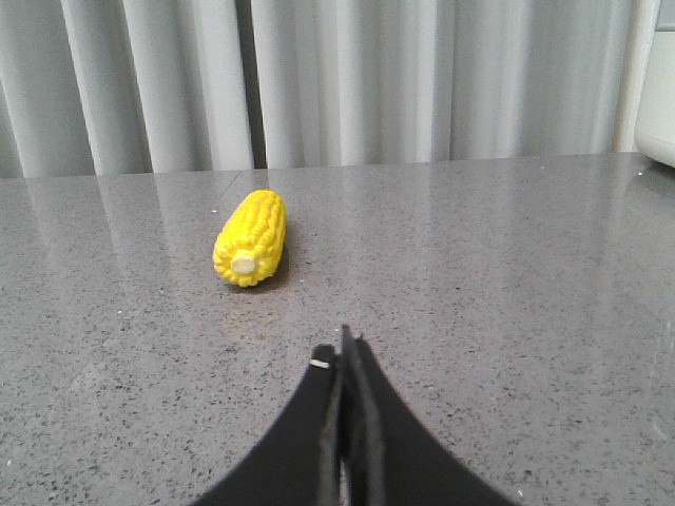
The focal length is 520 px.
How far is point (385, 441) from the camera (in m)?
0.075
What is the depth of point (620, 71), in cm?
72.4
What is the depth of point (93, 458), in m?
0.239
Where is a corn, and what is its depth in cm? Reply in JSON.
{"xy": [250, 238], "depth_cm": 37.8}
